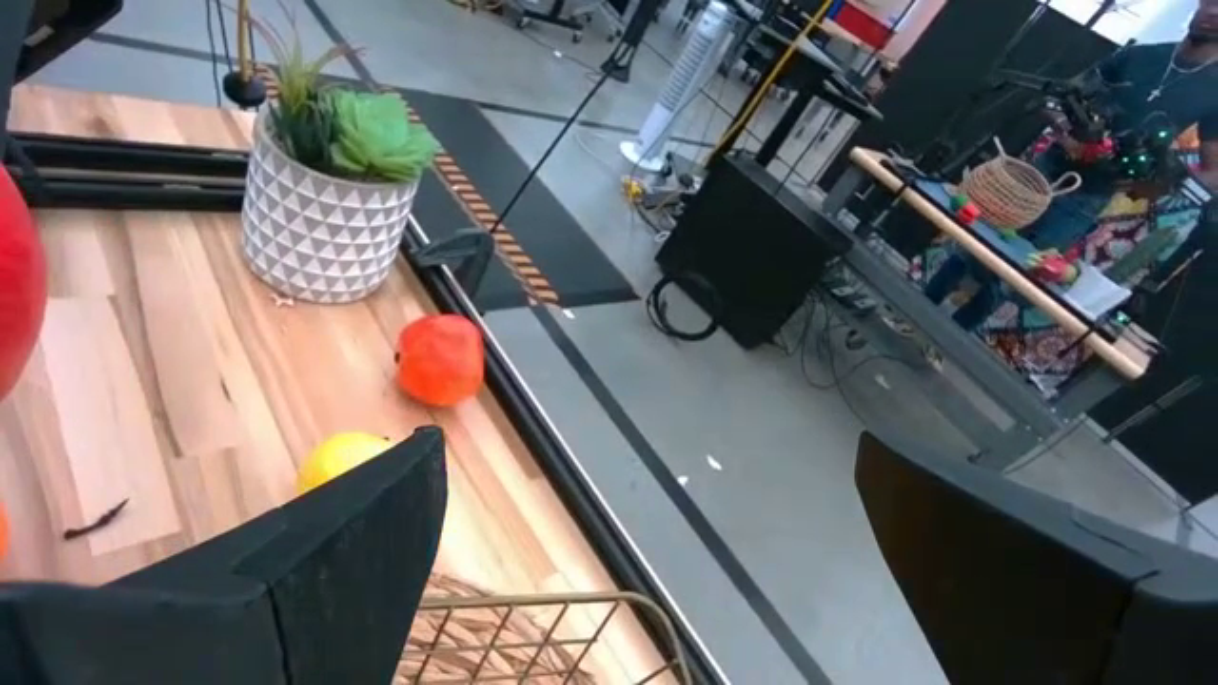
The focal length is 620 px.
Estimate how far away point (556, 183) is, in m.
2.80
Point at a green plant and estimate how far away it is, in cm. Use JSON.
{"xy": [383, 149], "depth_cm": 48.1}
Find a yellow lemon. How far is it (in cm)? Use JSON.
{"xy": [349, 448], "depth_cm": 38.0}
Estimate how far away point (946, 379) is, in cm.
267.2
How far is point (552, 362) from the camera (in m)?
1.90
